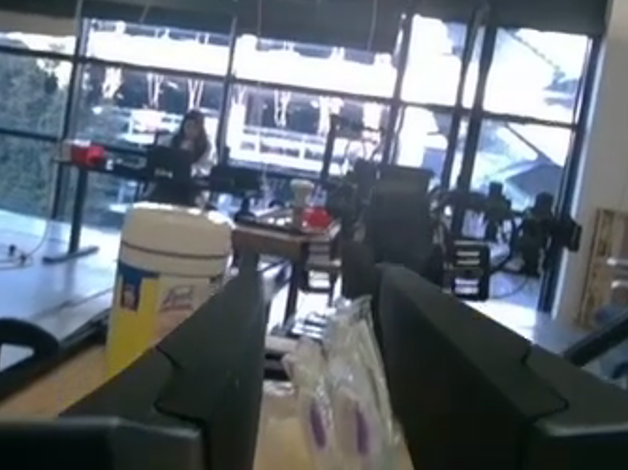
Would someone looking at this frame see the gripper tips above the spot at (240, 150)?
no

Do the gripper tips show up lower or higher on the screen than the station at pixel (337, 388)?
higher

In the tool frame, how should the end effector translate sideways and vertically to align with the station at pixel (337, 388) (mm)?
20 mm right, 135 mm down

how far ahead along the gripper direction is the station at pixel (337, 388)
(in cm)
approx. 14.5 cm

